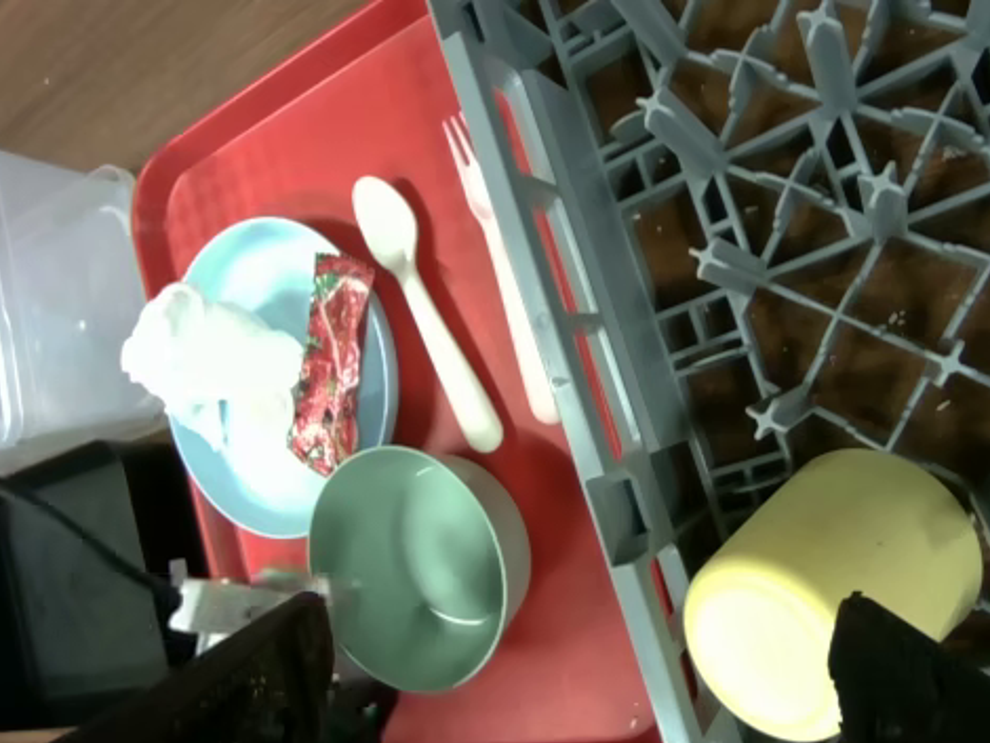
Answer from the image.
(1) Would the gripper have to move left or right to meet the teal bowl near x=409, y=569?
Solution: Left, as far as I can tell.
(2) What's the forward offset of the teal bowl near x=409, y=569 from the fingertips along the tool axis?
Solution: Around 0.225 metres to go.
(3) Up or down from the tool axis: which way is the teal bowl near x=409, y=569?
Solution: The gripper should go down.
